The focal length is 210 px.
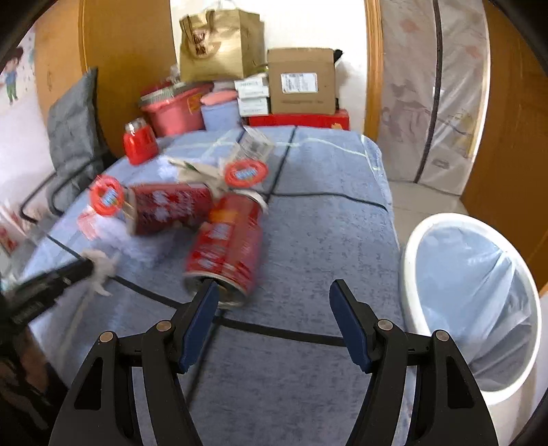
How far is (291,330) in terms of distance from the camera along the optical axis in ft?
0.443

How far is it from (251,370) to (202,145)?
439 mm

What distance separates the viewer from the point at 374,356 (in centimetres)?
6.0

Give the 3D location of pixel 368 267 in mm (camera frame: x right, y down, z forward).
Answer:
(82, 32, 167)

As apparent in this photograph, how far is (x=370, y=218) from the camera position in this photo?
8.34 inches

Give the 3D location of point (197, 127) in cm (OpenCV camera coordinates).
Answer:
(-33.5, -46.5, 82.8)

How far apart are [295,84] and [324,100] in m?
0.121

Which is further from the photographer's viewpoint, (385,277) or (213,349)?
(385,277)

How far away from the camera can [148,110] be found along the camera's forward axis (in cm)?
67.4

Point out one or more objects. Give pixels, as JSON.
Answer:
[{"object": "blue liner", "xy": [476, 302]}]

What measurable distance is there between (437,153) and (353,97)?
71.6cm

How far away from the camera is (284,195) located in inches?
9.95

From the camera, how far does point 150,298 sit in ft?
0.526

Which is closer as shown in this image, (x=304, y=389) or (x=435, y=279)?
(x=304, y=389)

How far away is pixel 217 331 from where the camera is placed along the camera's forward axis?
138 millimetres

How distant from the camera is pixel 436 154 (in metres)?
0.956

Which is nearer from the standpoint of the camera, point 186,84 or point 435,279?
point 435,279

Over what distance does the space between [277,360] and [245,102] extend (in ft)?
2.765
